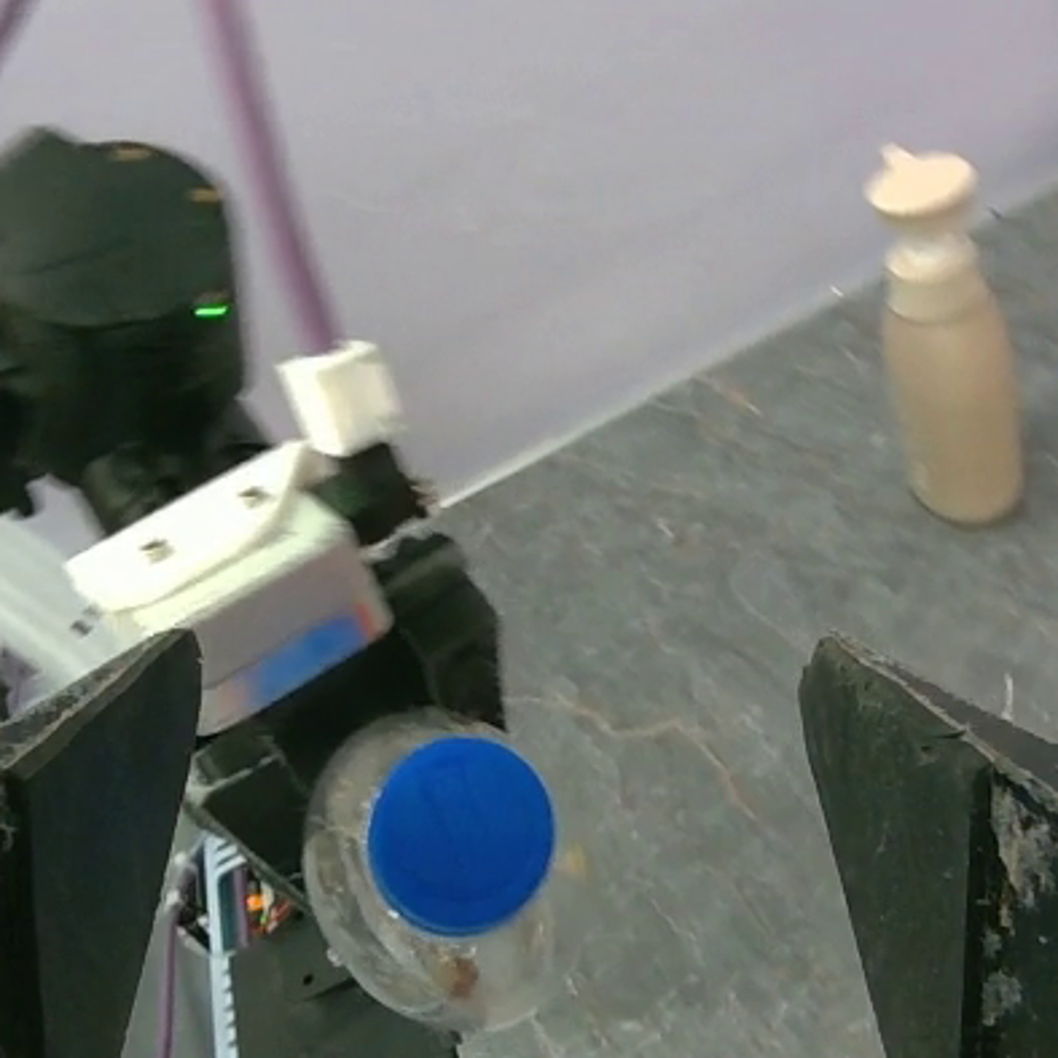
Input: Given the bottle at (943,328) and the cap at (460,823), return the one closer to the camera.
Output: the cap
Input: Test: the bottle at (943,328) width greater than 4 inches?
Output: no
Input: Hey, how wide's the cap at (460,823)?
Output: 1.1 inches
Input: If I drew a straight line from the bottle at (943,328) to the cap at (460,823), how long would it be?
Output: 17.9 inches
